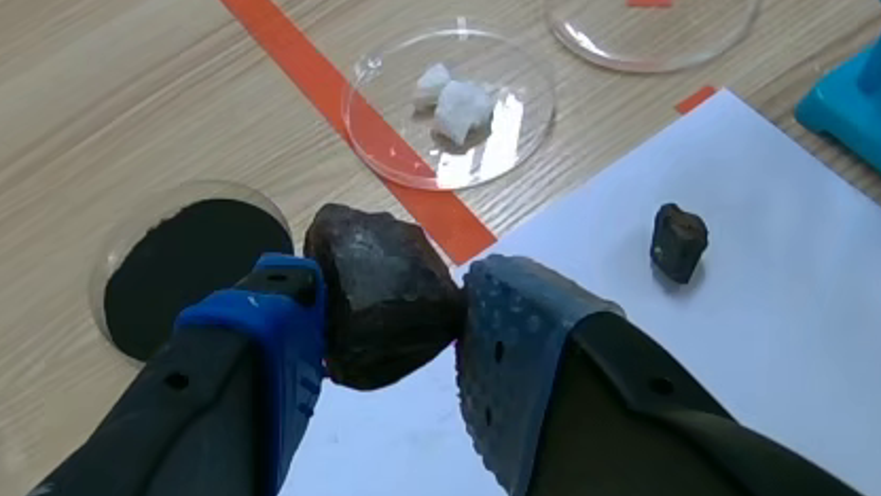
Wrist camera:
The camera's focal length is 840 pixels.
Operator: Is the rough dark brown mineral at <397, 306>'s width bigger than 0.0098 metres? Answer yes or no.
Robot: yes
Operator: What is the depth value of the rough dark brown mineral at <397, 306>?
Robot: 13.7 centimetres or so.
